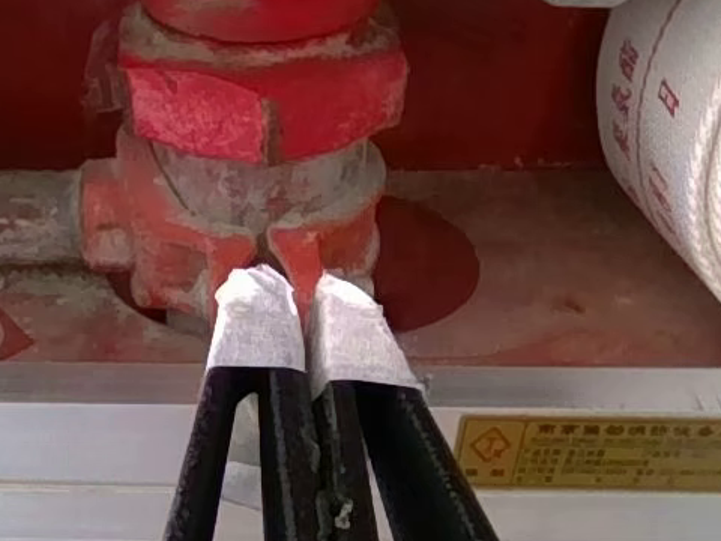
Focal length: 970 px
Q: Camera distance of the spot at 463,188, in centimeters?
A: That's 45.8cm.
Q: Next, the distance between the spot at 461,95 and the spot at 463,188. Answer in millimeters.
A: Roughly 43mm.
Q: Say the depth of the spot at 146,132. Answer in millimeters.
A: The depth is 331mm.
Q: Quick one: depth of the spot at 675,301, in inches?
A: Its depth is about 15.9in.
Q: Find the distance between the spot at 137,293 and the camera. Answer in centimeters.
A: I'd say 37.5cm.
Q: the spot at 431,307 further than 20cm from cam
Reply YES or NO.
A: YES.
